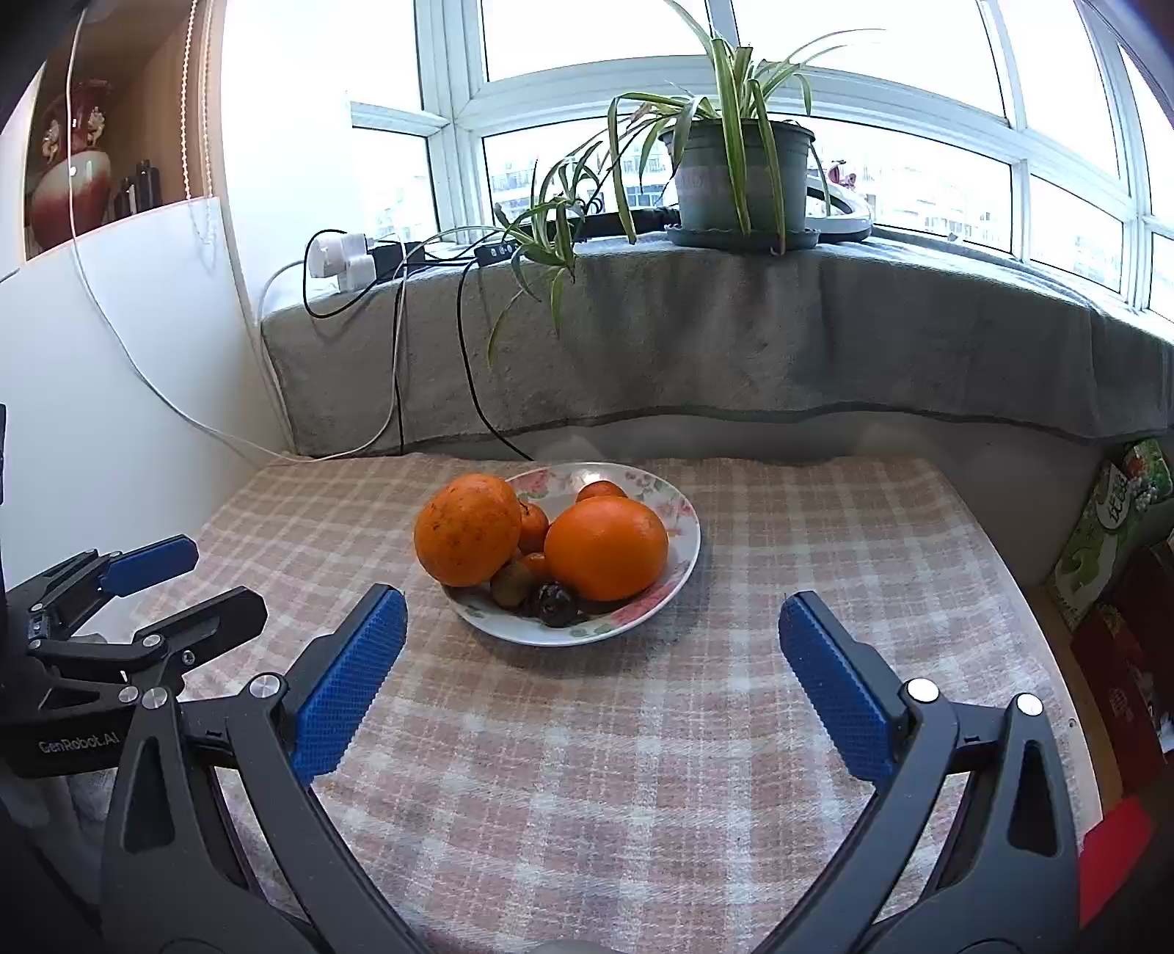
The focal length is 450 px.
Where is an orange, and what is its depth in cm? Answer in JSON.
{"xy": [605, 544], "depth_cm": 24.9}
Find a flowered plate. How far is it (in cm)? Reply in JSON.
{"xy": [552, 488], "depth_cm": 36.7}
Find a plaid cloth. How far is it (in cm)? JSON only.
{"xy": [646, 789], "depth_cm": 17.3}
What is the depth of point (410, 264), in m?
0.407
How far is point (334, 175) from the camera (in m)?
0.558
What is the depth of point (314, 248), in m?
0.406
